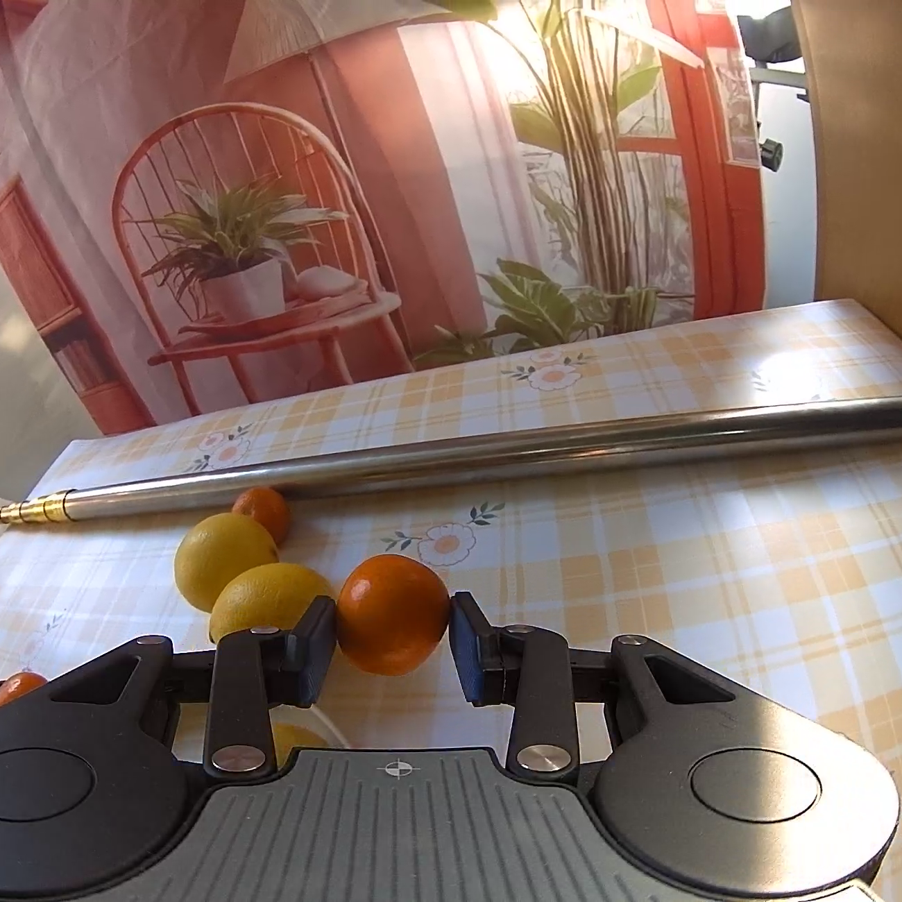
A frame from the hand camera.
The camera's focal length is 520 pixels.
If the rule is 'grab the orange at [395, 606] unless it is closer to the camera than the green-yellow fruit at [221, 546]', should the orange at [395, 606] be grabbed?
=> no
To slide the green-yellow fruit at [221, 546] toward the orange at [395, 606], which way do I push it, left or right, from the camera's view?
=> right
Would a gripper entering from the right border of the photo reach the green-yellow fruit at [221, 546] sooner than one entering from the left border?
=> no
Is it true that the orange at [395, 606] is closer to the camera than the green-yellow fruit at [221, 546]?
=> yes
